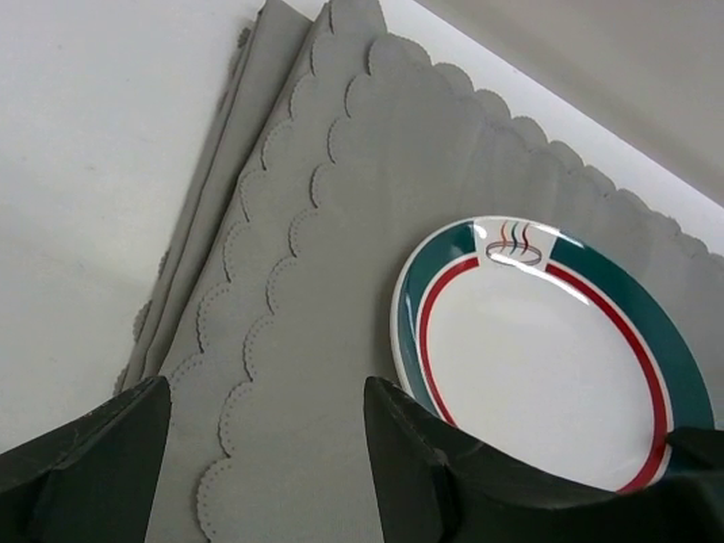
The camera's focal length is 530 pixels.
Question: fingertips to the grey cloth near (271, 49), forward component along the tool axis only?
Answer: 24.9 centimetres.

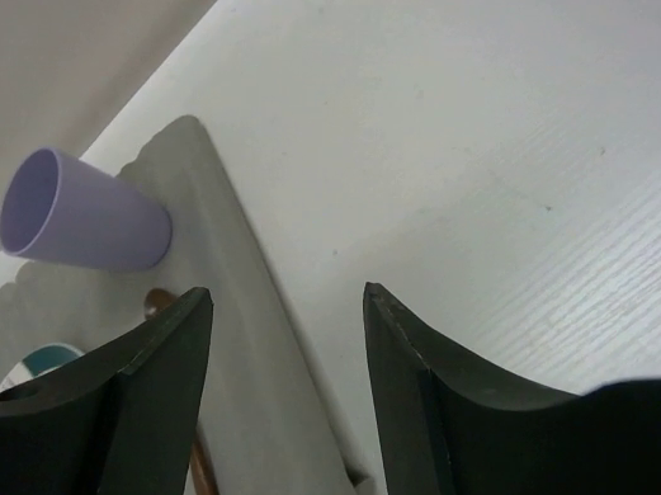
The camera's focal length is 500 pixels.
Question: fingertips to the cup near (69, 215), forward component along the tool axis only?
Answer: 13.1 centimetres.

